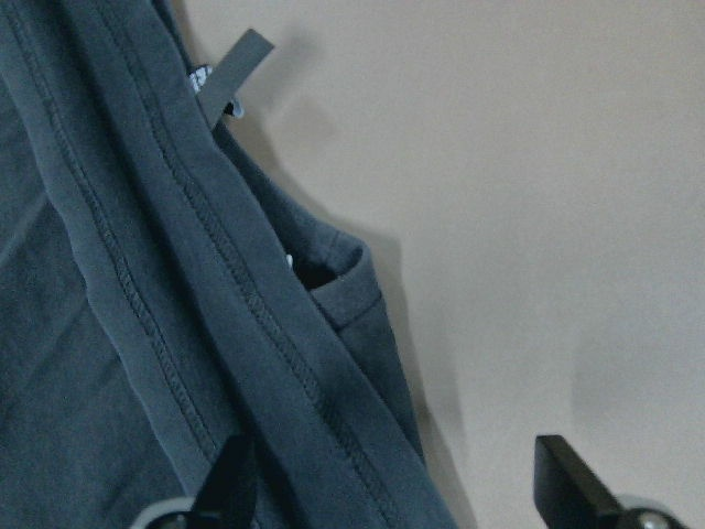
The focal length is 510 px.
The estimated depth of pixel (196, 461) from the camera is 17.9 centimeters.
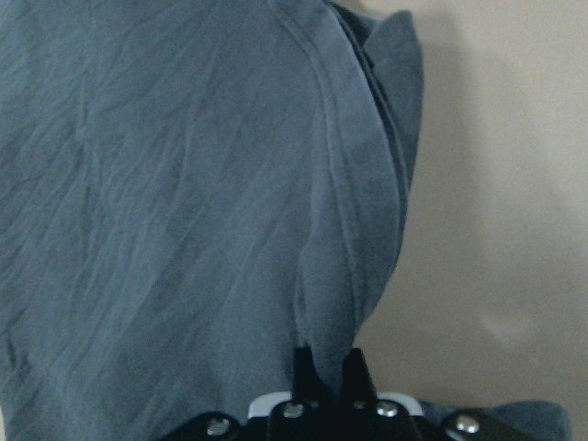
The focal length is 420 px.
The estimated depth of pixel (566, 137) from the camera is 18.0 centimeters.
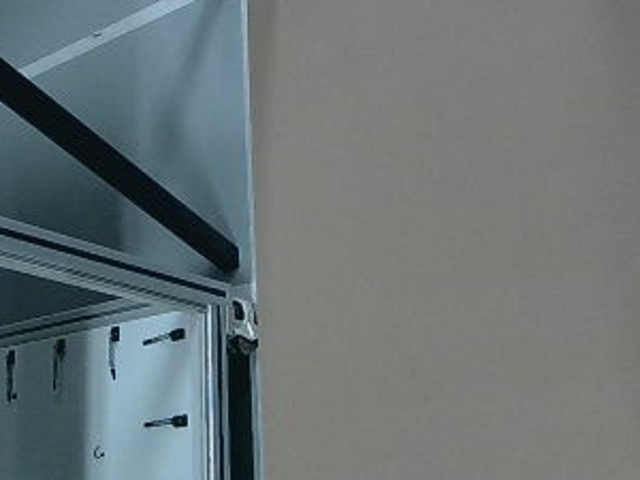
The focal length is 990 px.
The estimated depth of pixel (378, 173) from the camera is 61.7 centimeters.
